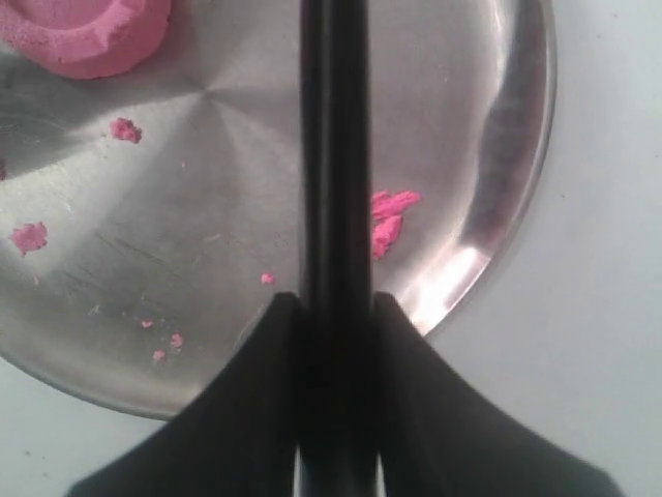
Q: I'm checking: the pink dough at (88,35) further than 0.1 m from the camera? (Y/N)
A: Y
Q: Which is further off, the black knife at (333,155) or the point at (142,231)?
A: The point at (142,231) lies farther out.
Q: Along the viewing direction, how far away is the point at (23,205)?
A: Roughly 20.7 cm from the viewpoint.
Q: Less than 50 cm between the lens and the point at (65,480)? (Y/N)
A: Y
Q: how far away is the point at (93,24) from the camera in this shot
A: Maybe 17.0 cm.
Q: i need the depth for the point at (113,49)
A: 17.7 cm, roughly.
